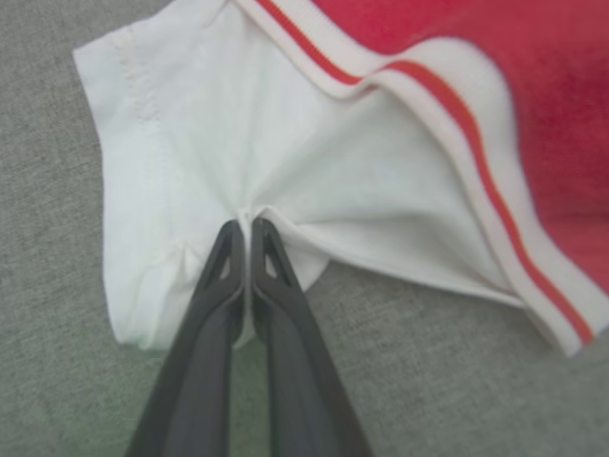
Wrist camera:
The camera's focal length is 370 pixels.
Depth to the white sleeve at (173, 136), please. In centimetres, please.

approx. 10.5 centimeters

please estimate depth for point (473, 287)
In centimetres, please.

approx. 10.1 centimeters

What's the distance to point (526, 240) from the camera position in centimetres?

approx. 10.0 centimeters

Camera-to-point (520, 142) range in centimetres?

approx. 9.5 centimeters

